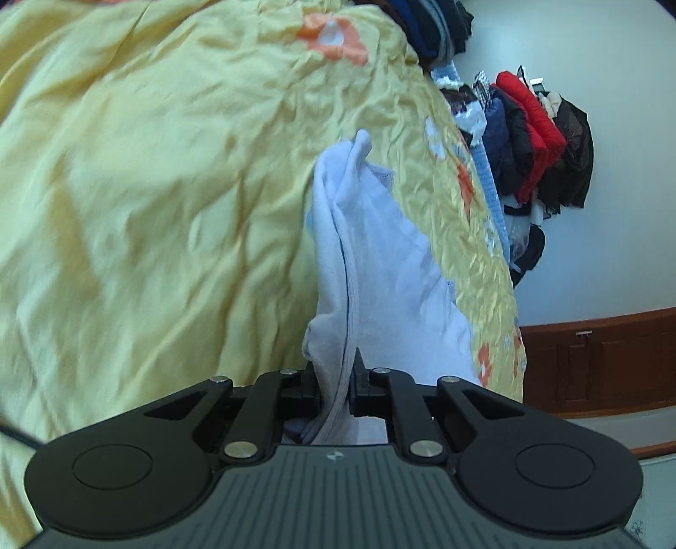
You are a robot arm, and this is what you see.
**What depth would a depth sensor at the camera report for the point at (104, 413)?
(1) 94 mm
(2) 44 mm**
(1)

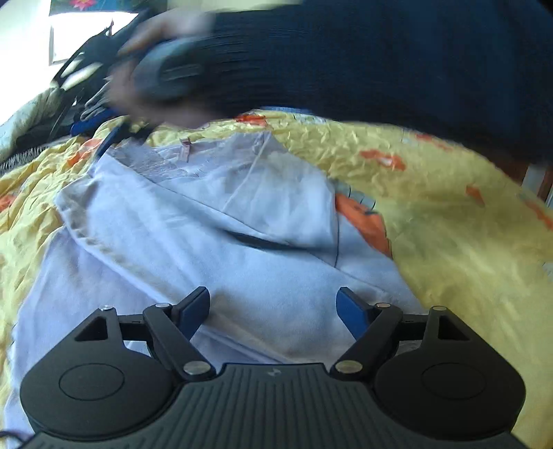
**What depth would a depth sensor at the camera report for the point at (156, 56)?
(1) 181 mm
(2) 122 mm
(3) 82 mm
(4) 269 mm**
(2)

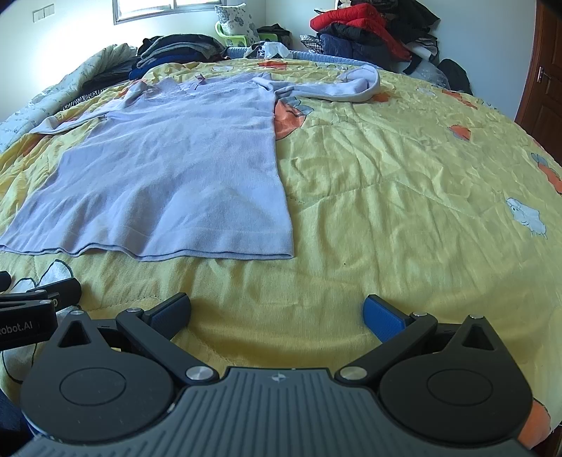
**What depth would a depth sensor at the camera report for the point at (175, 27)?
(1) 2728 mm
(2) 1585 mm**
(2)

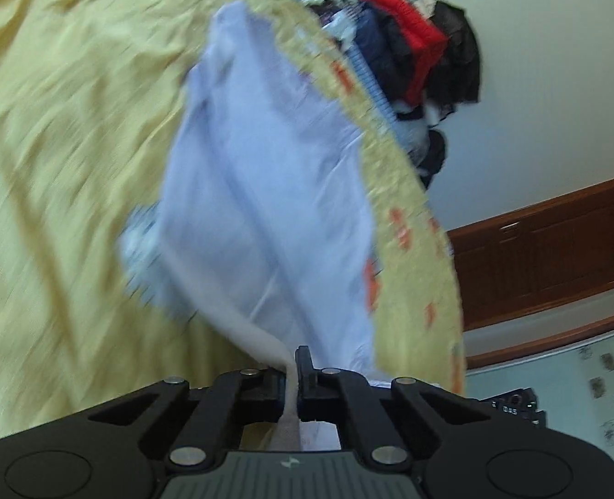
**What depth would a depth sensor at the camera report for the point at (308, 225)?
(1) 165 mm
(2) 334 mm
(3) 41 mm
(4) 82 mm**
(2)

